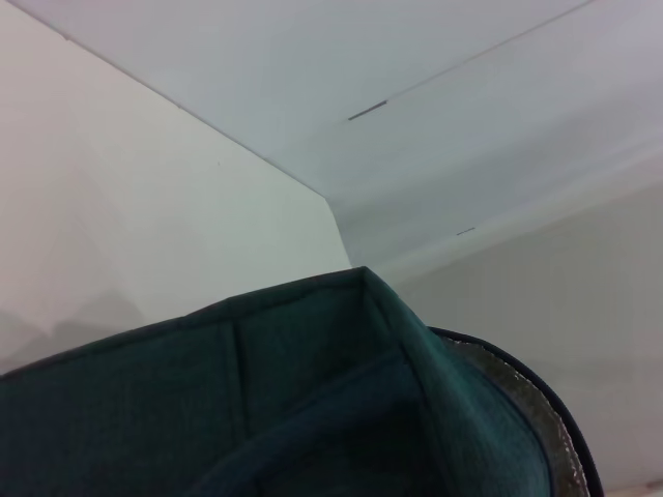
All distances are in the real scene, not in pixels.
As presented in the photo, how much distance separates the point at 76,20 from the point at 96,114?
0.059 meters

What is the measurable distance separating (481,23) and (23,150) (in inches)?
15.40

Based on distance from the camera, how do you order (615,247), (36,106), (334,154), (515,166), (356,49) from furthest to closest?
(615,247) → (515,166) → (334,154) → (356,49) → (36,106)

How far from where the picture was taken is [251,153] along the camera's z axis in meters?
0.662

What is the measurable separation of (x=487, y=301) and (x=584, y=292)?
22.0 centimetres

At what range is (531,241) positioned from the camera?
1517 millimetres

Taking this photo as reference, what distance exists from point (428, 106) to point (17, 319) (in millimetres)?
505

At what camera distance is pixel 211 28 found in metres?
0.452

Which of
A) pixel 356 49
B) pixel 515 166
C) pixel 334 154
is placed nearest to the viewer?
pixel 356 49

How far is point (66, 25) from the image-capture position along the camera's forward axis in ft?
1.335

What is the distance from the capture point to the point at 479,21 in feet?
1.794

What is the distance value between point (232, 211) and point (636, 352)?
1227mm

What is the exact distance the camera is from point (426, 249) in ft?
4.466

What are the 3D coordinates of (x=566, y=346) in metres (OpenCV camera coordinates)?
(0.567, 0.223, 1.499)

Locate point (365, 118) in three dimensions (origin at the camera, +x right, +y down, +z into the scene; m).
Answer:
(0.042, -0.141, 0.667)

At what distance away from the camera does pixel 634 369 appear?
1.460 metres

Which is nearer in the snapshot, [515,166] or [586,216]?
[515,166]

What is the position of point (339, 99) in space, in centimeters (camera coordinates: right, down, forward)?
(1.4, -14.7, 61.0)

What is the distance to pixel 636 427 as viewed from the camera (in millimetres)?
1457

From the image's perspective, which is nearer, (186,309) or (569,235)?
(186,309)

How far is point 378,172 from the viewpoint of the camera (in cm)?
83.4

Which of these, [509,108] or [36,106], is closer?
[36,106]

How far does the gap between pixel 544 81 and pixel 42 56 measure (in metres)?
0.527
